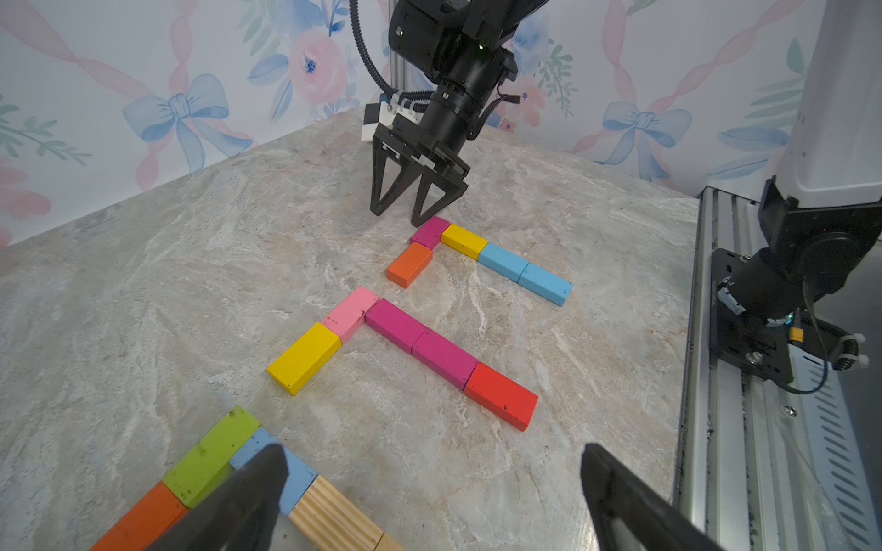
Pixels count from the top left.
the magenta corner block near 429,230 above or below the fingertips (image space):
above
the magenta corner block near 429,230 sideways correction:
0.7 cm left
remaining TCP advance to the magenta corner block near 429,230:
33.7 cm
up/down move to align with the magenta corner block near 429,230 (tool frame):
4.5 cm down
